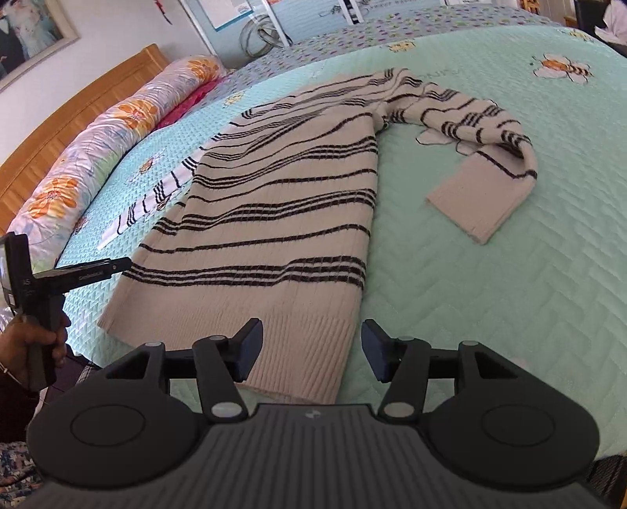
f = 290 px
For this image, is the cream sweater seen at (274, 204) less than 50 cm away from the camera? Write 1 for yes and 0 for no.

1

Quick one: depth of the spot at pixel (156, 87) in cm? Roughly is fine. Answer in a sentence.

I'd estimate 103 cm.

Would you say the mint quilt seen at (510, 294) sits under 36 cm away from the camera? Write 1 for yes and 0 for no.

1

Judging by depth only, is the spot at pixel (211, 56) nearer to the viewer than the spot at pixel (276, 280)? Write 1 for yes and 0 for no.

0

From this vantage point, how far off is the spot at pixel (182, 396) in cm? Roughly is fine. Tell me briefly.

Around 21 cm.

Check whether the spot at pixel (538, 257) lies at a greater depth than the spot at pixel (507, 190). Write 1 for yes and 0 for no.

0

Can you measure the cream sweater seen at (274, 204) to the mint quilt seen at (510, 294) in cm? Roughly is fine. Answer in a sentence.

It's about 25 cm.

I'd like the distance from the camera to the spot at pixel (326, 305). Use cm. Roughly is fine. Tell me briefly.

Depth: 21 cm.

